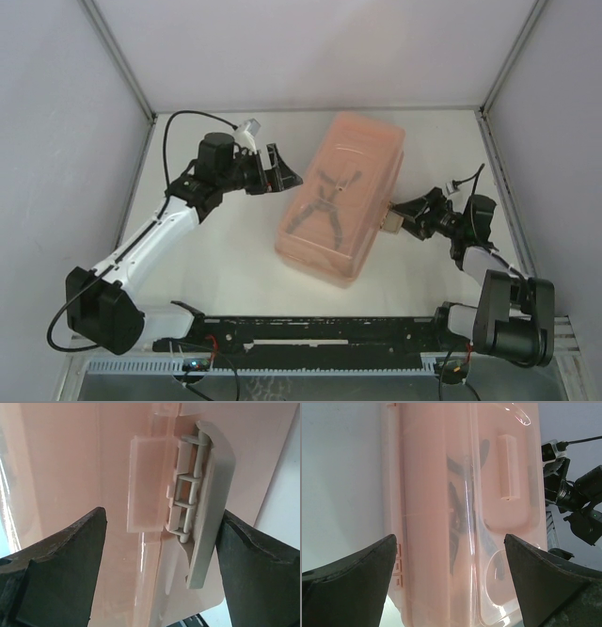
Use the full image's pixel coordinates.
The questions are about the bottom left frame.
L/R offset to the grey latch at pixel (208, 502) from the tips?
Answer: right by 2.4 centimeters
